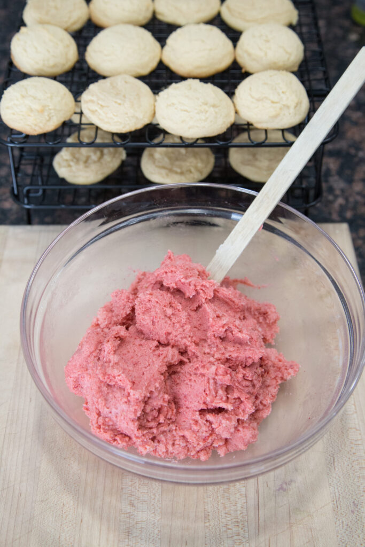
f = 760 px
Would a 90 millimetres slot accommodate the baked cookie at [194, 109] widthwise? Write 1 for yes and 0 for no.
=> 1
the depth at the baked cookie at [194, 109], in millimetres? Just the number.
=> 564
